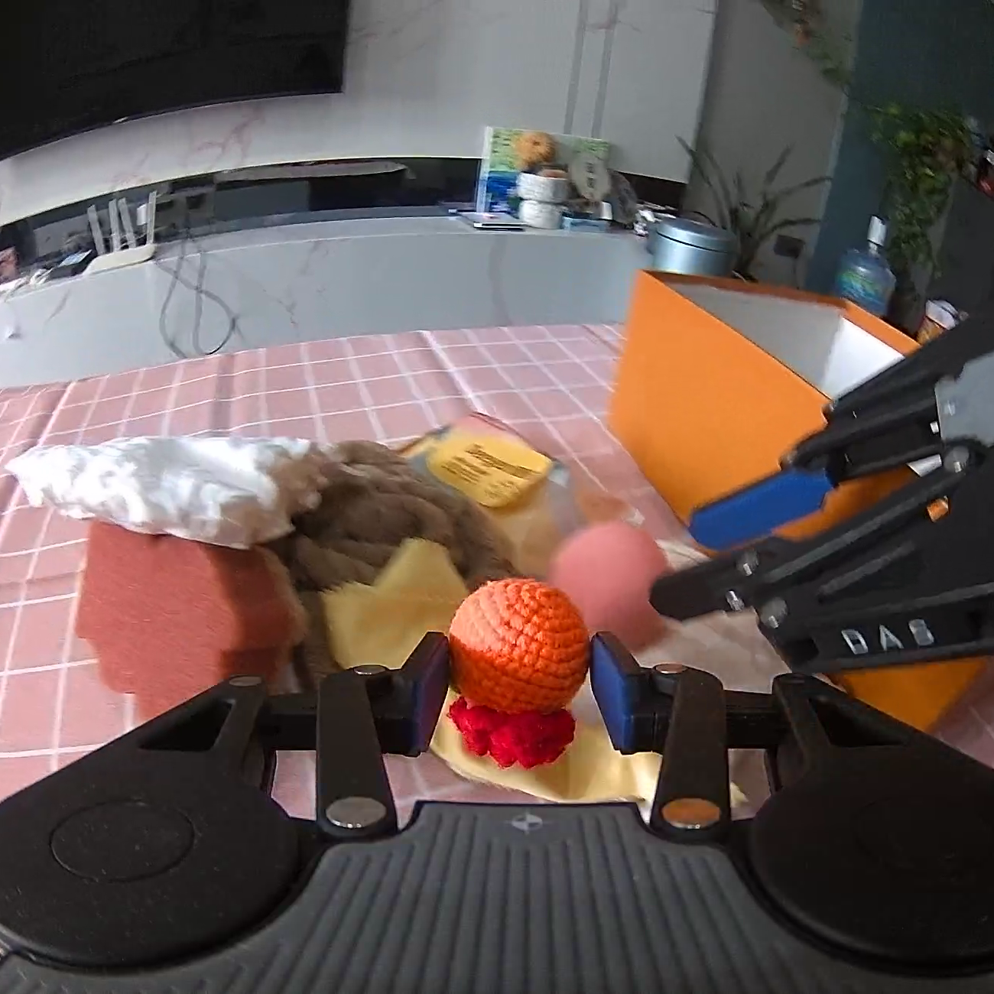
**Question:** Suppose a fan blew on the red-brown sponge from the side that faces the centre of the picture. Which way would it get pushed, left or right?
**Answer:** Left.

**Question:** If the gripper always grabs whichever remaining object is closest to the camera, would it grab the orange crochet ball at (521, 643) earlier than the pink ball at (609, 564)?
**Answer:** Yes.

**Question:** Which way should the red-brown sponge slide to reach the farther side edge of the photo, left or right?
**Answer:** Right.

